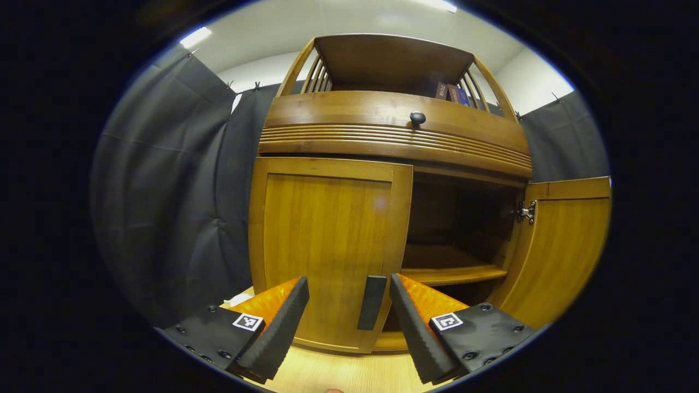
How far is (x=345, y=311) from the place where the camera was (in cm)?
25.7

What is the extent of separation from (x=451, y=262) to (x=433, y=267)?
63 millimetres

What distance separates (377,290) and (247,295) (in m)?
0.547

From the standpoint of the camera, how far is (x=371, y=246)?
0.837ft

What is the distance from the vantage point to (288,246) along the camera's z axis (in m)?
0.265

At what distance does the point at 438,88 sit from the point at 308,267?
683 mm

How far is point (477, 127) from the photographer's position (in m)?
0.221

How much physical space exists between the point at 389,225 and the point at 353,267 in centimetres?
9.5

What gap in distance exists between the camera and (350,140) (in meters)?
0.245

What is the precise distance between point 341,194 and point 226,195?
85.7cm

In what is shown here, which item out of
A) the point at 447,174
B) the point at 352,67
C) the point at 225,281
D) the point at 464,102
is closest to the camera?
the point at 447,174

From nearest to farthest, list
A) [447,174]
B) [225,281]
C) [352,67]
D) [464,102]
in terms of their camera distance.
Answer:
[447,174] < [464,102] < [352,67] < [225,281]

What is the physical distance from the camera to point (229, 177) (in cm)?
79.8

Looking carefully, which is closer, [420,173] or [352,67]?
[420,173]

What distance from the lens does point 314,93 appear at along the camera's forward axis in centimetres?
26.3

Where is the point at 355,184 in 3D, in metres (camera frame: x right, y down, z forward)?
(0.008, -0.024, 0.251)

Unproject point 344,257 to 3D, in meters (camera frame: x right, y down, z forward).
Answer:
(-0.008, 0.105, 0.258)

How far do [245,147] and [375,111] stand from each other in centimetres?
85.7

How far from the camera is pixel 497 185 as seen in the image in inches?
9.37

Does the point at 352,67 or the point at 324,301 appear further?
the point at 352,67

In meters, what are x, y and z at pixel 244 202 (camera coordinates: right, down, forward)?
(-0.564, 0.024, 0.820)

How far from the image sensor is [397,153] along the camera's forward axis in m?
0.236
